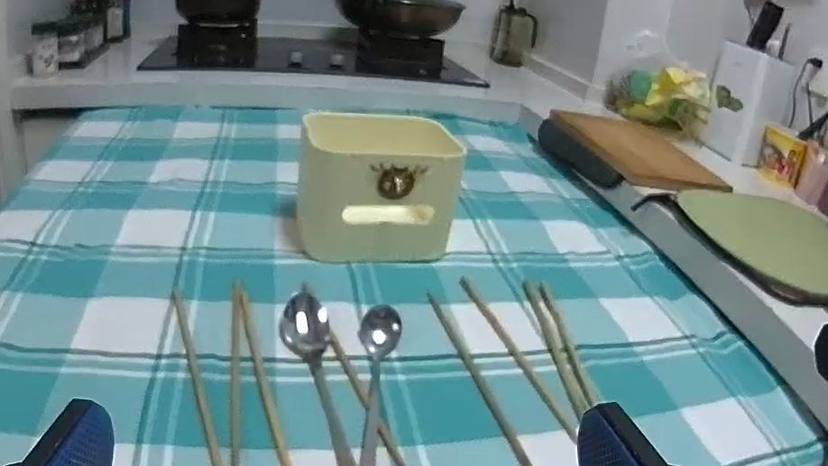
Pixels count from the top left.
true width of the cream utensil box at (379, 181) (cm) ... 16.5
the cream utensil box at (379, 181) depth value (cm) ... 54.1
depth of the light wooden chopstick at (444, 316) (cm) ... 51.3
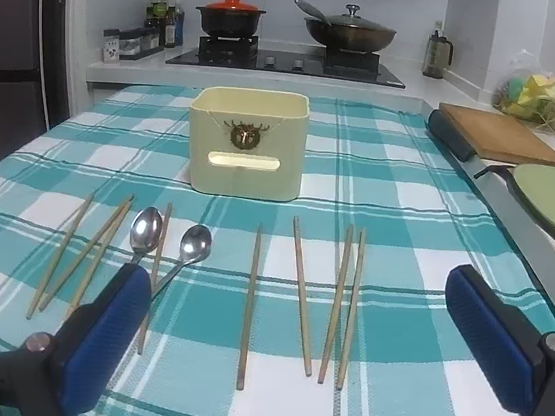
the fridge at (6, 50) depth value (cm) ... 88.9
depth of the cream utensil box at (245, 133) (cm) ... 45.1
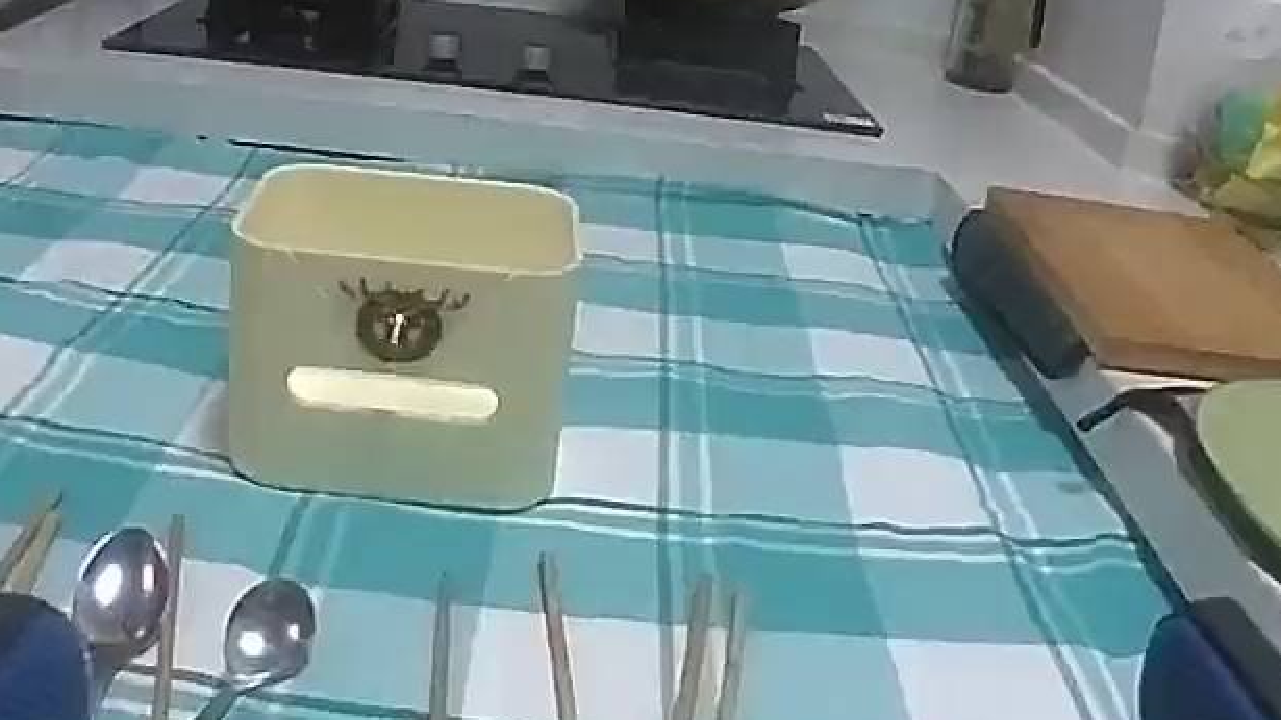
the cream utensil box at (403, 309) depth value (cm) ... 56.1
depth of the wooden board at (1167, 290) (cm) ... 78.0
